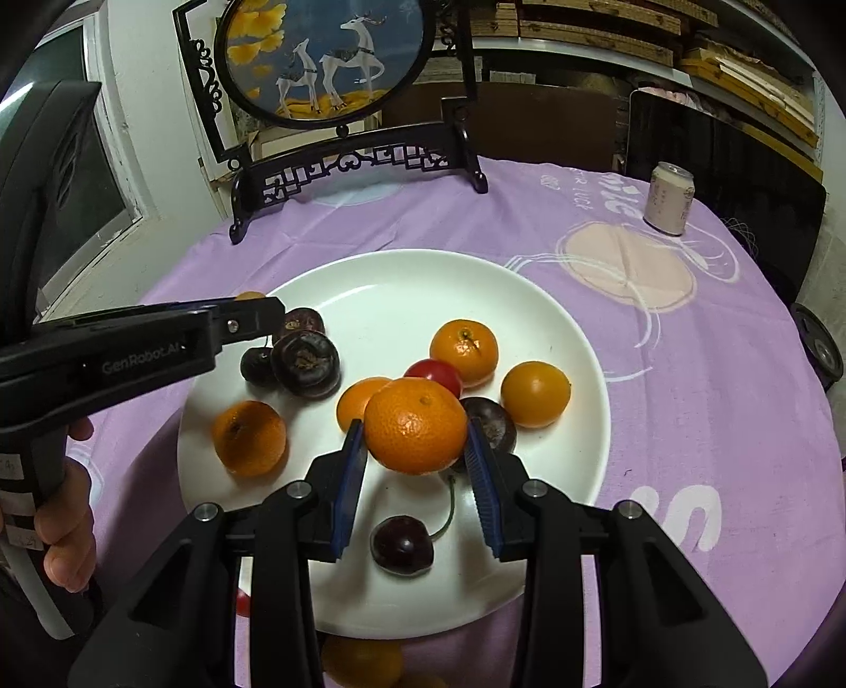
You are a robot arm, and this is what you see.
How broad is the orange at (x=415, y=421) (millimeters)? Probably around 35 mm.
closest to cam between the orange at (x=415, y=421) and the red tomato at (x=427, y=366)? The nearer one is the orange.
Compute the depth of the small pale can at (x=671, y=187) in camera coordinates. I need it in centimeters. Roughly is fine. Estimated at 28 cm.
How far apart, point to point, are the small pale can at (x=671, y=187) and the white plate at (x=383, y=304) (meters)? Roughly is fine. I'd say 0.38 m.
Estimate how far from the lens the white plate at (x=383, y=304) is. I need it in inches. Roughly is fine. Approximately 10 in.
